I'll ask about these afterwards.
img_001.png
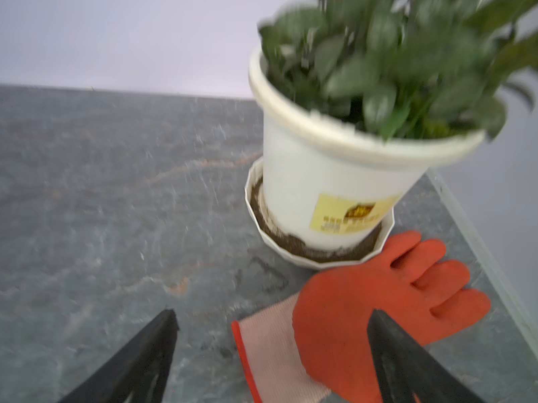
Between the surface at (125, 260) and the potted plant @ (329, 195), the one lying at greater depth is the surface at (125, 260).
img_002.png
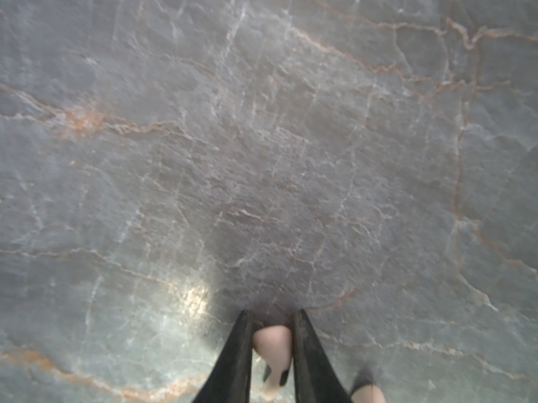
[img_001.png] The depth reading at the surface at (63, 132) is 31.2 cm.
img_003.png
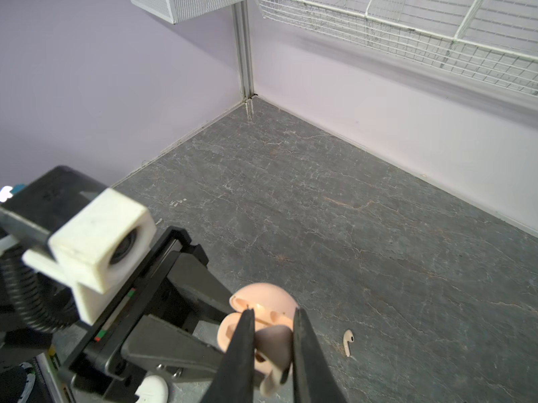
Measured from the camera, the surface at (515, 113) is 38.8 cm away.
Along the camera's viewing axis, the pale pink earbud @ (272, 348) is 8.8 cm out.
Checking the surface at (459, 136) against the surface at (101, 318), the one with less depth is the surface at (101, 318).
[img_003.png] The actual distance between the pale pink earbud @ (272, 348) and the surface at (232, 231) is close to 39.2 cm.
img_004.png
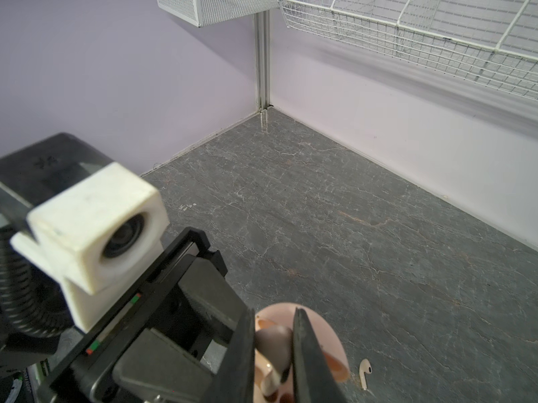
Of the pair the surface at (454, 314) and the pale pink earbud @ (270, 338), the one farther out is the surface at (454, 314).
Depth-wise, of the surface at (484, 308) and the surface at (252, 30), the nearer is the surface at (484, 308).
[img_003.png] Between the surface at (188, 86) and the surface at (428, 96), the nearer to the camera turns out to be the surface at (428, 96).
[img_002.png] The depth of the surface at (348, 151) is 8.9 cm.
